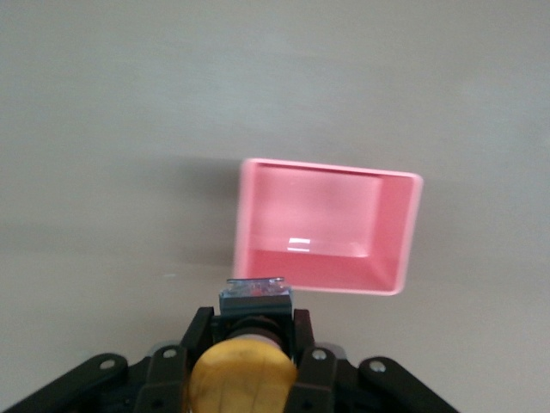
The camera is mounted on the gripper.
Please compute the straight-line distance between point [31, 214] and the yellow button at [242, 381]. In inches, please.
13.0 in
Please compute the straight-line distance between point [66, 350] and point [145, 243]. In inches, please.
6.2 in
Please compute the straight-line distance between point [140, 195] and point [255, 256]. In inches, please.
5.2 in
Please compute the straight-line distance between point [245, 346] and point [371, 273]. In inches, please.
9.5 in
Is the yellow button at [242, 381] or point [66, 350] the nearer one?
The yellow button at [242, 381]
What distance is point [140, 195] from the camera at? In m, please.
0.333 m
